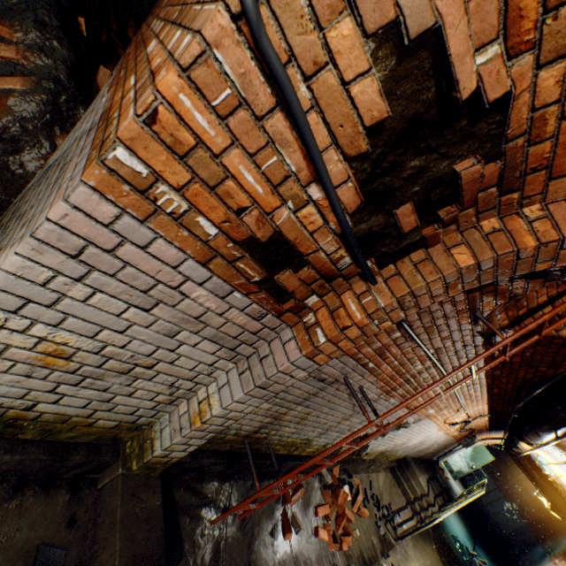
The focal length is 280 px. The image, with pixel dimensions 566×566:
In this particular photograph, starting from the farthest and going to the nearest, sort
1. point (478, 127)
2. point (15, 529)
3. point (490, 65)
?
point (15, 529) → point (478, 127) → point (490, 65)

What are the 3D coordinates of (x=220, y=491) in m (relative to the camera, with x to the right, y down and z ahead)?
(-0.64, 2.14, 2.90)

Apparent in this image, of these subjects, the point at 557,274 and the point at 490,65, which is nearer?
the point at 490,65

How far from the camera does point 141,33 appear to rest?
279 cm

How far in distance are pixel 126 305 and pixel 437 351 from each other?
295 centimetres

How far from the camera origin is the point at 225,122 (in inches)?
35.8

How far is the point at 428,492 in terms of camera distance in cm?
781

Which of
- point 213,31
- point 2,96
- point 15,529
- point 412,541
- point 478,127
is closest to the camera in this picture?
point 213,31

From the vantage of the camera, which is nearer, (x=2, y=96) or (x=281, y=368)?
(x=281, y=368)

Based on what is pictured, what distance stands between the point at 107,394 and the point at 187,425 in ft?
1.80

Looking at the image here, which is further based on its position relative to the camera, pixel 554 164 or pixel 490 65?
pixel 554 164

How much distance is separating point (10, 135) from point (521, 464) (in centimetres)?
1524

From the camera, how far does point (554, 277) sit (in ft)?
6.22

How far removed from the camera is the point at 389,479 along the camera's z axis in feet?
24.7

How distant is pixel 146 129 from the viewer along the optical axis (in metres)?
0.86

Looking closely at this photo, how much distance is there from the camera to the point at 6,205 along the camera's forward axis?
199 centimetres

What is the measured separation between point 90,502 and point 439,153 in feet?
9.69

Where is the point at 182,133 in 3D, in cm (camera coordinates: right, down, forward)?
(-32, -47, 90)

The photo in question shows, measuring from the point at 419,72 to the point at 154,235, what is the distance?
108cm

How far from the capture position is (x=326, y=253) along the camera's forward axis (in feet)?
4.64

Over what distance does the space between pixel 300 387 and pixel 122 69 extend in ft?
9.54

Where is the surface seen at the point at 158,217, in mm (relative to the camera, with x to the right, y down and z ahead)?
(-466, -247, 1062)

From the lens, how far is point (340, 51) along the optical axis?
0.83 metres
